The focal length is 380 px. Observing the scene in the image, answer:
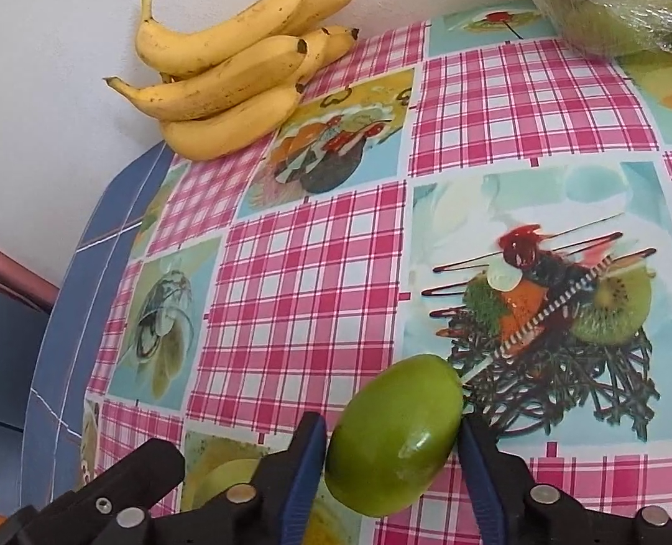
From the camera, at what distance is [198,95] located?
10.93 inches

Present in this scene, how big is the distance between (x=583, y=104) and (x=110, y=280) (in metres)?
0.424

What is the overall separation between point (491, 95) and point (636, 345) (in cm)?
15.5

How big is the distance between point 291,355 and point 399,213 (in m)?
0.083

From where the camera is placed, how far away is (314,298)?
18.2 centimetres

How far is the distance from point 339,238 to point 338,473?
11.6cm

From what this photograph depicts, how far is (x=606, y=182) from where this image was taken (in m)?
0.128

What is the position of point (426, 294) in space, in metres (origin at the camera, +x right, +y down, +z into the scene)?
(0.036, 0.009, 0.151)

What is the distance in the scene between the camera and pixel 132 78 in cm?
38.8

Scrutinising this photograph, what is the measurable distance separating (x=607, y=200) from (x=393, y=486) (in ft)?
0.443

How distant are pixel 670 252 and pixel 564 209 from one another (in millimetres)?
48

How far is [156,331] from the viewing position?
0.252m

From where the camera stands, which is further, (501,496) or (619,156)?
(619,156)

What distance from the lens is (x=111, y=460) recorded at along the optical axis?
0.746 feet

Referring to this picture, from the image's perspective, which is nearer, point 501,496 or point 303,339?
point 501,496

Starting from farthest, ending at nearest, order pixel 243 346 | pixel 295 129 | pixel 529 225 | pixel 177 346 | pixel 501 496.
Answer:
1. pixel 295 129
2. pixel 177 346
3. pixel 243 346
4. pixel 529 225
5. pixel 501 496

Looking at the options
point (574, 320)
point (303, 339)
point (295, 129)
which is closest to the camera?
point (574, 320)

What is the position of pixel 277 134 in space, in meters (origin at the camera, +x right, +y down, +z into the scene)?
(-0.048, -0.110, 0.289)

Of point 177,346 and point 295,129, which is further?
point 295,129

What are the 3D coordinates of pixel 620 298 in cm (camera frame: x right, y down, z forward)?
(9.9, 0.6, 10.7)

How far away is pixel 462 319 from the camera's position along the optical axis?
138 millimetres

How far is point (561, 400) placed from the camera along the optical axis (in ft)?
0.343

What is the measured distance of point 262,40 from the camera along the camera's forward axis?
25.5 cm
